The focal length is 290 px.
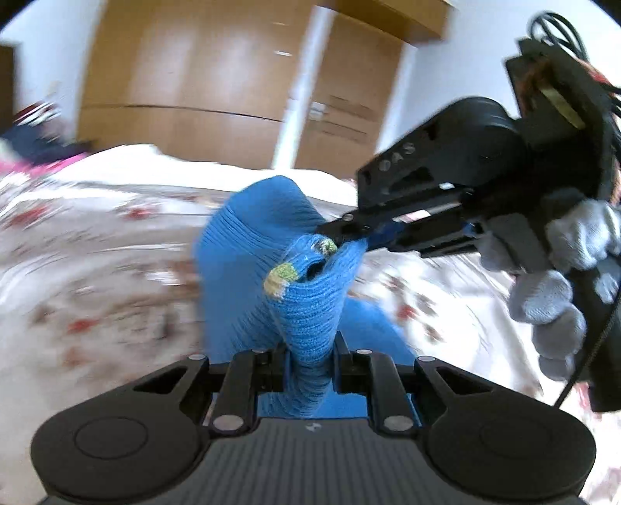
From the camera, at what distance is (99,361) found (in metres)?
0.195

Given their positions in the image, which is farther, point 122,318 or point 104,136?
point 104,136

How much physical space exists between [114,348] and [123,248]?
0.641 ft

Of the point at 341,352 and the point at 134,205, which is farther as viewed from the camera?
the point at 134,205

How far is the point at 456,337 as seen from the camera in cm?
35.2

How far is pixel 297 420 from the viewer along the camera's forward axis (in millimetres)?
61

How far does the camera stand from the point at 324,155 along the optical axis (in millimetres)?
2732

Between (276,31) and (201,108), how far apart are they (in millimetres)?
804

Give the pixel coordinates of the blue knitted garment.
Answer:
(248, 248)

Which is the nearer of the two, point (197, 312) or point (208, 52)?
point (197, 312)

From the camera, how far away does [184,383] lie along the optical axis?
0.074 m

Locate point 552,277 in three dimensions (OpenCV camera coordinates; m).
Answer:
(0.103, 0.004, 0.093)

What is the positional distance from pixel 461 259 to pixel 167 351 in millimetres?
728

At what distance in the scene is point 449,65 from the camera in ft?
6.291

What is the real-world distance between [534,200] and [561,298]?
1.86 inches

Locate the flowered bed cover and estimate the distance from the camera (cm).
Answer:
(97, 248), 33.9 cm

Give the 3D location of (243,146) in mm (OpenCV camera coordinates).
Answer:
(-515, -913, 1980)

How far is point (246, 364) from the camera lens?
89 mm

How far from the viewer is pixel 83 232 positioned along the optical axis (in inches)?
14.98
